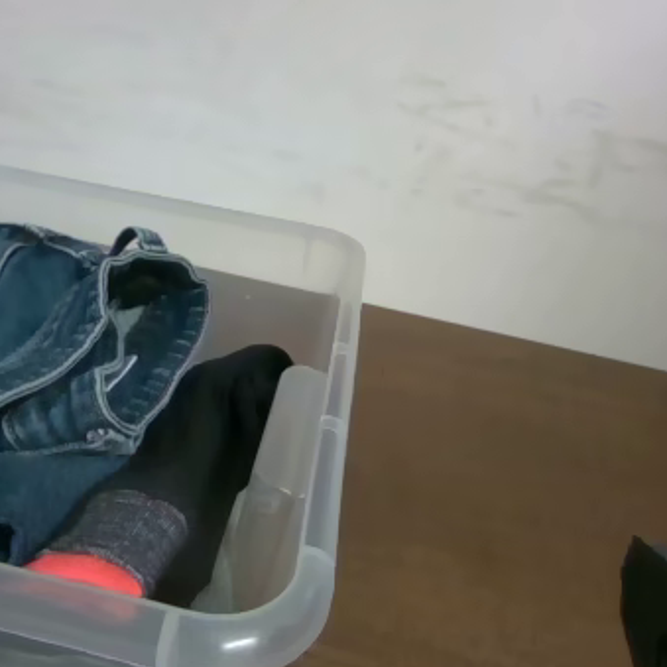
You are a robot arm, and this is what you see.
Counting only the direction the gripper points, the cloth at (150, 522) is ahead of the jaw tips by 3.9 inches.
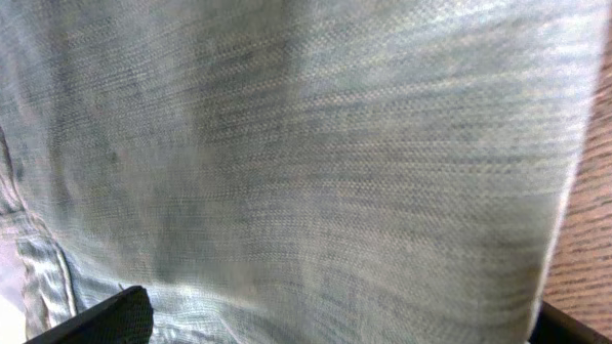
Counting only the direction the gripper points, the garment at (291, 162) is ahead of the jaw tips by 1.0 inches.
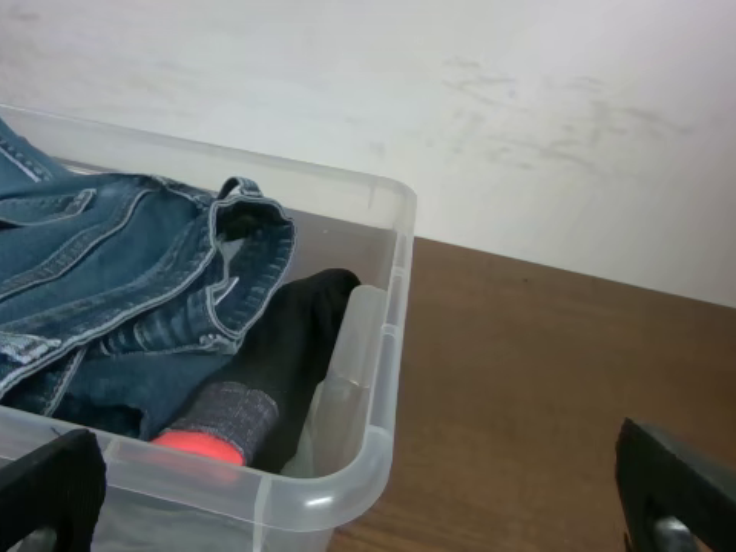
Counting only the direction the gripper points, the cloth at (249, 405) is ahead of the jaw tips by 4.0 inches.
